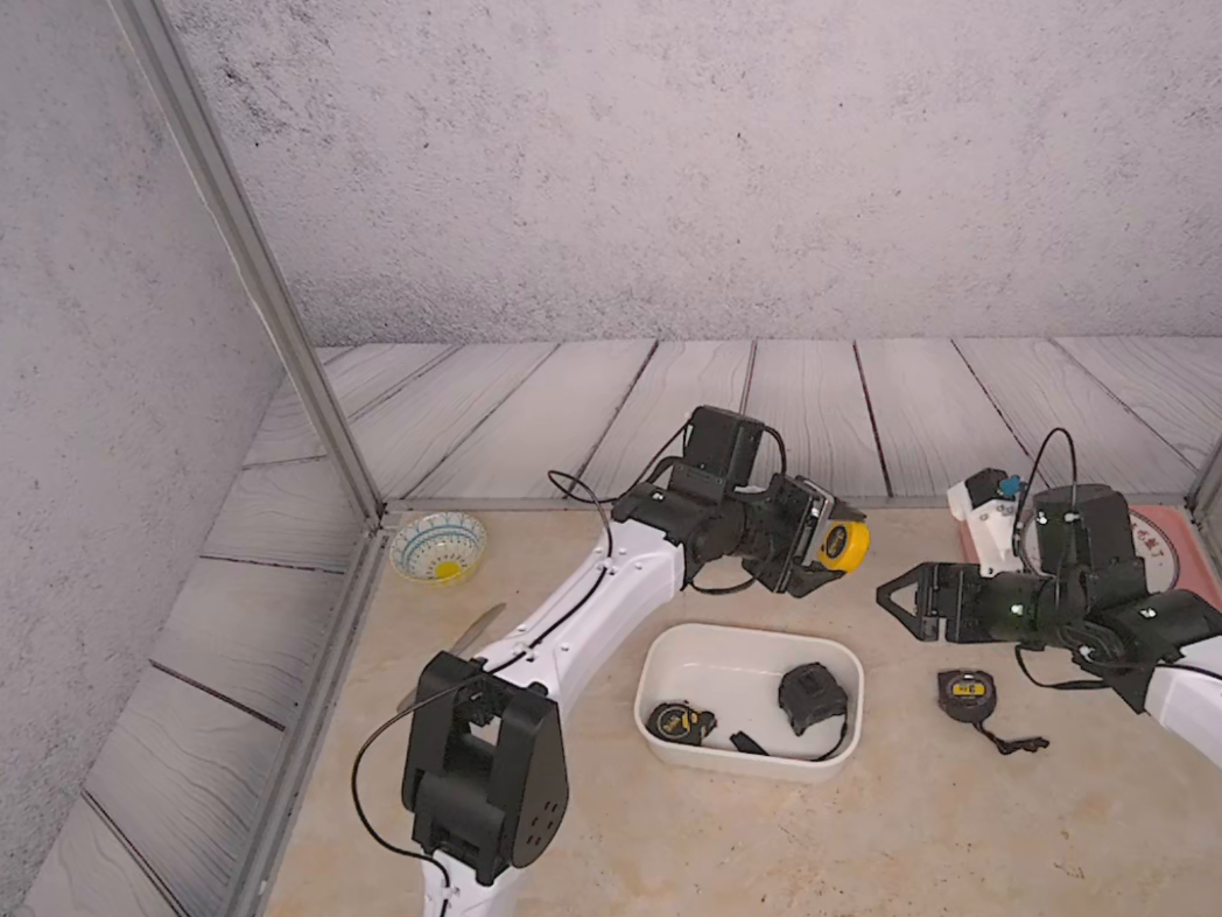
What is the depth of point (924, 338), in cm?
108.4
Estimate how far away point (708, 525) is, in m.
0.697
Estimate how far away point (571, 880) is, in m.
0.898
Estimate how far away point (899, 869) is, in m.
0.900
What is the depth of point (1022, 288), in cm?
103.3
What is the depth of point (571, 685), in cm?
57.9
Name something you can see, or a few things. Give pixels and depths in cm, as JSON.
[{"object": "round dark grey tape measure", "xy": [968, 697], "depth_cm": 99.3}, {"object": "large black tape measure", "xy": [807, 695], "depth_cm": 99.4}, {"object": "small yellow tape measure", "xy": [844, 546], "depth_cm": 86.3}, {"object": "black yellow rubber tape measure", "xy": [679, 721], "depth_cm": 97.6}, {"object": "white plastic storage box", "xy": [735, 673], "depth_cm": 105.5}, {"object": "pink plastic tray", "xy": [1192, 575], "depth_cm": 114.2}]
